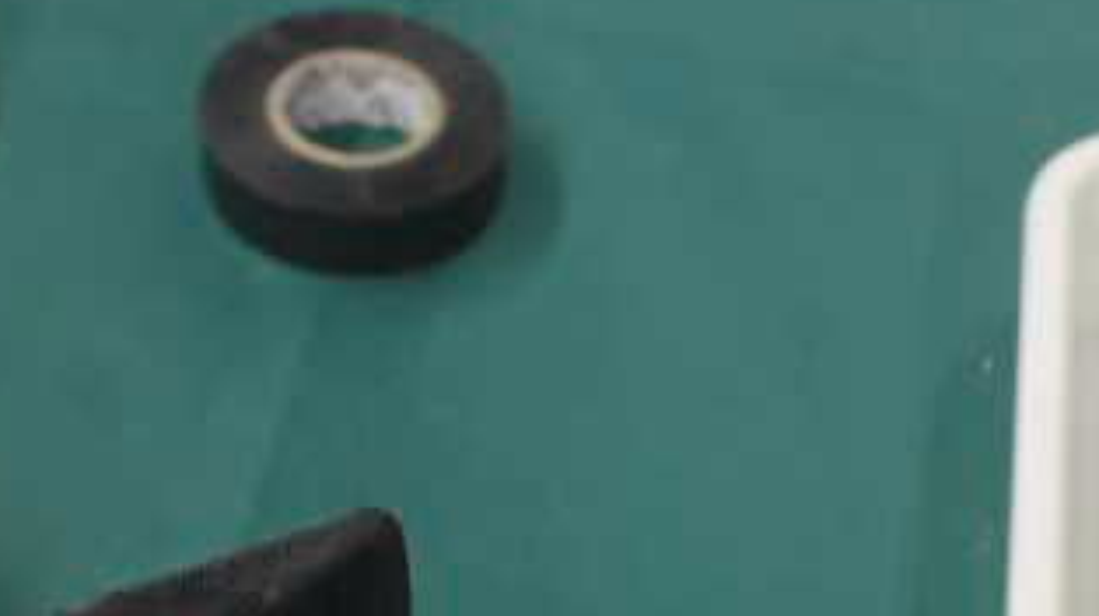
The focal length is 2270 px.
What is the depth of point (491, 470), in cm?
44.8
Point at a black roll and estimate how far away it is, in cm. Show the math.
Pixel: (295, 103)
Edge pixels: (204, 141), (505, 141)
Span in the image = 505 - 204 = 301 px
Physical span ≈ 6.2 cm
Depth = focal length * physical span / span in the image = 2270 * 6.2 / 301 = 46.8 cm
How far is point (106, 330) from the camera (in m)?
0.455
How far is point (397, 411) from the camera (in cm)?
45.4
